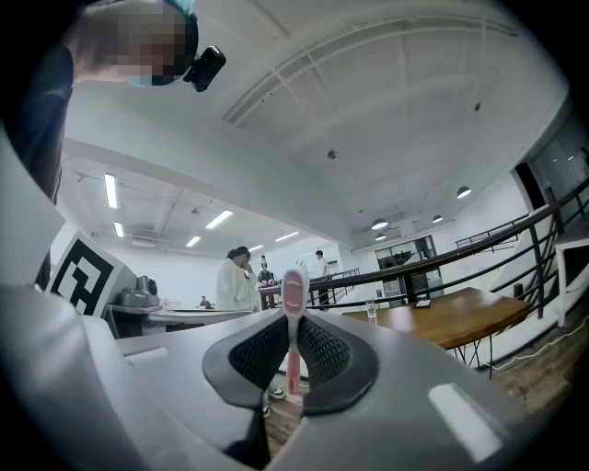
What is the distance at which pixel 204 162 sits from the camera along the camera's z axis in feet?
4.465

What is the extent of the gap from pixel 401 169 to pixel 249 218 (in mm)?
5323

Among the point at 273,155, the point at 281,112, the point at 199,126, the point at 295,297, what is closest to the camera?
the point at 295,297

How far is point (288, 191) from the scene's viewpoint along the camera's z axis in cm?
266.7

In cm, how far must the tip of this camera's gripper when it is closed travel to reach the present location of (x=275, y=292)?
154.6

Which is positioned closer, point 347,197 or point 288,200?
point 288,200

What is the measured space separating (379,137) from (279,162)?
2.264 meters

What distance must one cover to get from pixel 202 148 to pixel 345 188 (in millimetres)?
3861

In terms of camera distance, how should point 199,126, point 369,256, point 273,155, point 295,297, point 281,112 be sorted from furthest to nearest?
point 369,256 → point 273,155 → point 281,112 → point 199,126 → point 295,297

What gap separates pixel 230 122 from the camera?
1695 millimetres

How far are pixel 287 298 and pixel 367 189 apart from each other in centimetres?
501.0

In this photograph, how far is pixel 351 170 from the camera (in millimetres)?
3360

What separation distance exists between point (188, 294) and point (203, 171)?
5.612 m

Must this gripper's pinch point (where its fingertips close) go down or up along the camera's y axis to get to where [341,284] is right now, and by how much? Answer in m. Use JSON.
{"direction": "down", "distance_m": 0.357}

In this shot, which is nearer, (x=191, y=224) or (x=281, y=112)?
(x=281, y=112)

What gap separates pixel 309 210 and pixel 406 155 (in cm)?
307.6

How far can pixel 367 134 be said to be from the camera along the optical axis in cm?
232.2

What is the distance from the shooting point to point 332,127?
2174 mm

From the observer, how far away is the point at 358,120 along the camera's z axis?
6.649 feet

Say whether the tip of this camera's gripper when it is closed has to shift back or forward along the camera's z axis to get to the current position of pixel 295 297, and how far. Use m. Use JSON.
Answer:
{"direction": "back", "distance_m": 0.020}

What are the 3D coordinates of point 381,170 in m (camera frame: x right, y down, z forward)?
(2.470, -1.907, 3.386)

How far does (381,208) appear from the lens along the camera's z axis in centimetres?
541.2

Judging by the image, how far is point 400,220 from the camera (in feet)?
18.808

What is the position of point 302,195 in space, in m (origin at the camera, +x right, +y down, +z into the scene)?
(0.167, -0.957, 3.101)

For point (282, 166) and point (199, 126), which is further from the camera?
point (282, 166)

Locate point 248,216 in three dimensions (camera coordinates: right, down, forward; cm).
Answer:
(-166.7, -74.8, 487.2)

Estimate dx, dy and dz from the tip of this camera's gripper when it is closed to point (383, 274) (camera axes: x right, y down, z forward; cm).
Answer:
(69.3, 23.7, 85.2)
